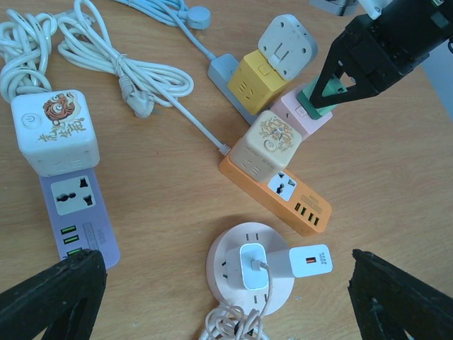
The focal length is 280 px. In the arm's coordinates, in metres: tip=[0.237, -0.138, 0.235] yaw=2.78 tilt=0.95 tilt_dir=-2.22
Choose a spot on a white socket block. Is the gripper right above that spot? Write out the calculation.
White socket block: at (55, 134)
Where the gripper would land: (146, 285)
Gap right in the image ≈ -0.099 m
Gap up in the image ≈ 0.109 m
Image right, in the arm's axes = (cos(yaw), sin(yaw)) = (cos(2.78), sin(2.78)) = (-0.935, 0.354)
Image up, in the arm's axes = (-sin(yaw), cos(yaw)) = (-0.354, -0.935)
Move = gap right · image right + gap up · image up = -0.099 · (-0.935, 0.354) + 0.109 · (-0.354, -0.935) = (0.054, -0.137) m
Goal = tip + move = (0.237, -0.138) + (0.054, -0.137) = (0.291, -0.275) m
Distance to move = √(0.054² + (-0.137)²) = 0.147 m
Lined up (within 0.02 m)? 0.147 ≥ 0.02, so no
